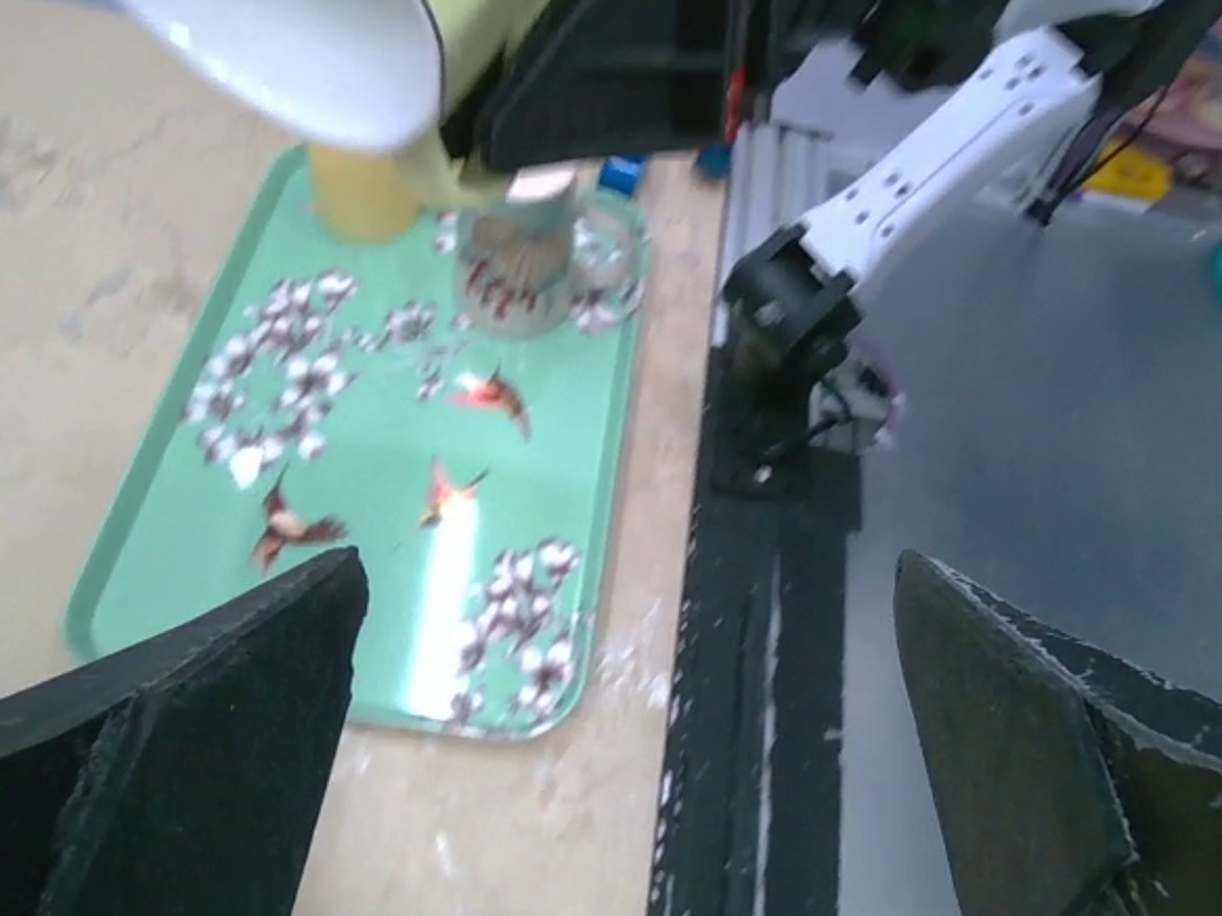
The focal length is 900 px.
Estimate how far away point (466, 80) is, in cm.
16.3
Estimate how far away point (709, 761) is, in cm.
55.3
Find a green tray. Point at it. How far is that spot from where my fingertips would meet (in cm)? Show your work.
Where the fingertips would meet: at (627, 569), depth: about 14.8 cm
Green tray: at (332, 349), depth: about 64.9 cm
Ahead = object depth - fingertip depth = 64.9 - 14.8 = 50.1 cm
Right of the fingertips: about -24.1 cm
Down from the fingertips: about -7.6 cm
Distance = sqrt(ahead^2 + right^2 + down^2) = sqrt(50.1^2 + (-24.1)^2 + (-7.6)^2) = 56.1 cm
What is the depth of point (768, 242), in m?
0.58
